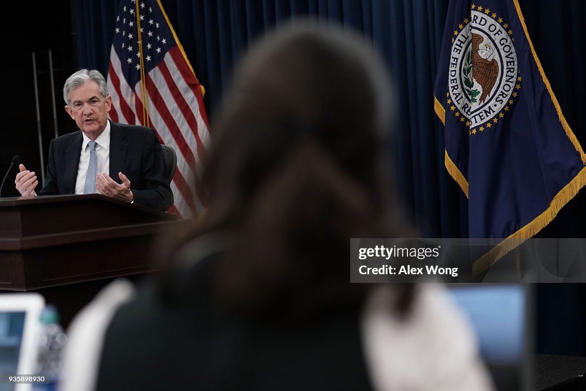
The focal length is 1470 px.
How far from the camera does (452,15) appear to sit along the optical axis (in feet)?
27.7

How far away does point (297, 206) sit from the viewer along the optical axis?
4.47ft

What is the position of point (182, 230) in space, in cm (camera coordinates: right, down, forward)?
(-12, 4, 157)

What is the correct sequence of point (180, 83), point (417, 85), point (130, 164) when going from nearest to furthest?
point (130, 164), point (417, 85), point (180, 83)

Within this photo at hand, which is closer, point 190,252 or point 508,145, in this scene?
point 190,252

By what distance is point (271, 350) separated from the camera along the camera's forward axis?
142cm

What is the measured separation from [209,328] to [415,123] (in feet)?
26.3

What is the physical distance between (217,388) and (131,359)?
0.10 m

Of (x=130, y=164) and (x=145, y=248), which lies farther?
(x=130, y=164)

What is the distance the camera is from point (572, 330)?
28.0 ft

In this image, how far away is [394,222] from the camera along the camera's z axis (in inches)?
55.6

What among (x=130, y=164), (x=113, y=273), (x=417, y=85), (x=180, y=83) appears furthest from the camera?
(x=180, y=83)

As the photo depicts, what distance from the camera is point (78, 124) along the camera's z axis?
8.01 metres

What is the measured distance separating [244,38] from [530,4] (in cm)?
316

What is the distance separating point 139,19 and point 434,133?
3.18 metres

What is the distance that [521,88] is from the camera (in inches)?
316

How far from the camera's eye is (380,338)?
140cm

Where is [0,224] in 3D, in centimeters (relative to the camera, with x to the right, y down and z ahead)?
(-119, 12, 598)

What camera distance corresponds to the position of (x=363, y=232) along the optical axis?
1393mm

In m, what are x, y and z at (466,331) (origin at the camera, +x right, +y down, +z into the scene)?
(0.17, 0.14, 1.46)

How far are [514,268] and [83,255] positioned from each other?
3.08m

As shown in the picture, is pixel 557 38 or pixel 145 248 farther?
pixel 557 38

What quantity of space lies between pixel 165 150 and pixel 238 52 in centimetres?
252
